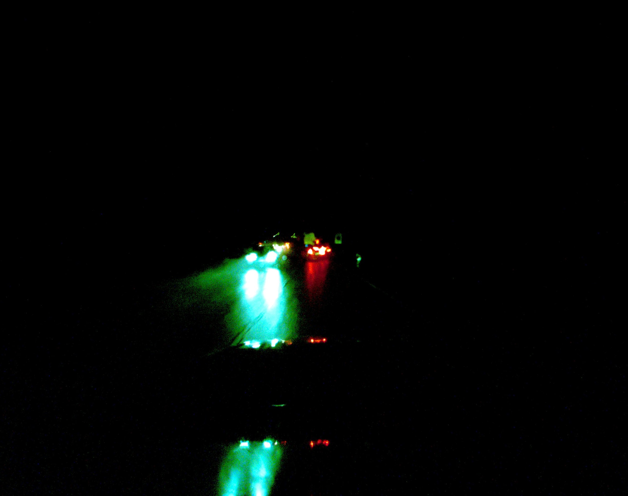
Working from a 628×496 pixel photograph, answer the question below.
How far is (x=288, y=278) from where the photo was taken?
11.5 metres

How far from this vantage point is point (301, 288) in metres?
8.50

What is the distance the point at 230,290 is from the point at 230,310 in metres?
3.07

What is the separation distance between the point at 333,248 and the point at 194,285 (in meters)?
27.3

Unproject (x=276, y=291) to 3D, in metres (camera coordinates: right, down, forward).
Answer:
(-1.47, 1.55, 8.15)

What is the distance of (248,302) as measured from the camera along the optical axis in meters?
6.66

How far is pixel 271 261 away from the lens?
2020 centimetres

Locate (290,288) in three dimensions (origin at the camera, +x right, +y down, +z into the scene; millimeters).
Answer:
(-1020, 1520, 8582)

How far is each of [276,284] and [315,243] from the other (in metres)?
62.5

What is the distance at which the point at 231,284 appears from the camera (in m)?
10.1

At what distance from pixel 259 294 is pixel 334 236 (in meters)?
28.9

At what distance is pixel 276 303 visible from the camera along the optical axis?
21.1ft

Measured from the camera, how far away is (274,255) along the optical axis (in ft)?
67.0

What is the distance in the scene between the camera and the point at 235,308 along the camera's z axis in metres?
6.05

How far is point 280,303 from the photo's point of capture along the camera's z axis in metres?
6.50

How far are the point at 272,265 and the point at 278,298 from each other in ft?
43.5

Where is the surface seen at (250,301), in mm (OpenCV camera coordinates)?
(-1947, 1548, 6751)
